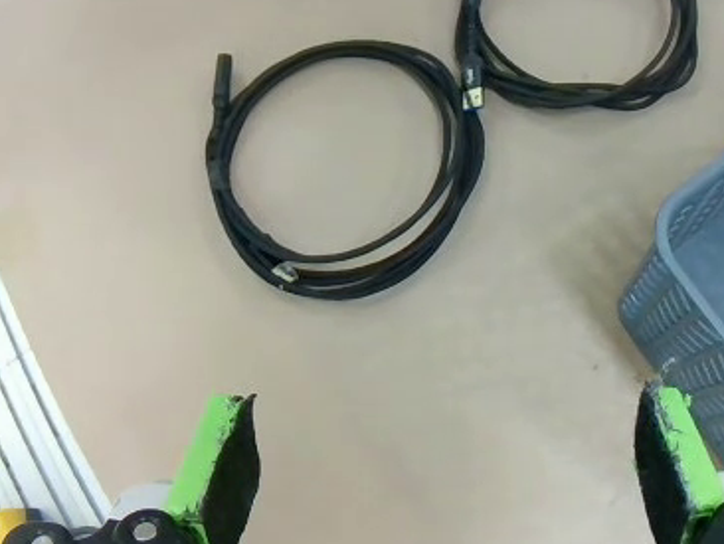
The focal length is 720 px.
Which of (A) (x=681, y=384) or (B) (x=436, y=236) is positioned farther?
(B) (x=436, y=236)

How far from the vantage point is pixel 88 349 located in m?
0.420

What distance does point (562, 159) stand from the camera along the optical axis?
0.417 meters

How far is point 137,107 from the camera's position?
459 millimetres

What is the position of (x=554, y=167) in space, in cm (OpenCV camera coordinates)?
(11.6, -6.3, 41.6)

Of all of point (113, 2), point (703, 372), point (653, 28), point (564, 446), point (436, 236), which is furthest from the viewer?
point (113, 2)

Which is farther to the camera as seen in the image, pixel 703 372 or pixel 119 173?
pixel 119 173

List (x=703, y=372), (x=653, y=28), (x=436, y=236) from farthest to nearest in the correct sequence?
(x=653, y=28) → (x=436, y=236) → (x=703, y=372)

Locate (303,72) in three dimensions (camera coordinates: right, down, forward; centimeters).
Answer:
(-4.0, -12.9, 45.2)

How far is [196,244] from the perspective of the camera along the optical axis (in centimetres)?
42.9

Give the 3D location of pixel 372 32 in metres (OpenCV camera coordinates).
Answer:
(0.005, -0.158, 0.454)

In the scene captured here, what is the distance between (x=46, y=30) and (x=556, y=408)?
0.446 meters

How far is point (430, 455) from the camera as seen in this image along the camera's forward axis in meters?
0.382

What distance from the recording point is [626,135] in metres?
0.416

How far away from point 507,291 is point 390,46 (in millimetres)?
172

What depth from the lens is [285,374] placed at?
1.321 ft

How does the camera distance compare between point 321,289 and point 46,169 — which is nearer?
point 321,289

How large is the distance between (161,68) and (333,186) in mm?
154

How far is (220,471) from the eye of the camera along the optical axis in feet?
0.383

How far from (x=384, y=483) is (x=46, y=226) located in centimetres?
27.1

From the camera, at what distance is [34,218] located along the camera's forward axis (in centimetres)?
44.7

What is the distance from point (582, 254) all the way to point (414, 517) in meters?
0.178

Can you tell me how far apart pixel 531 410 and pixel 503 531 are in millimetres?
69
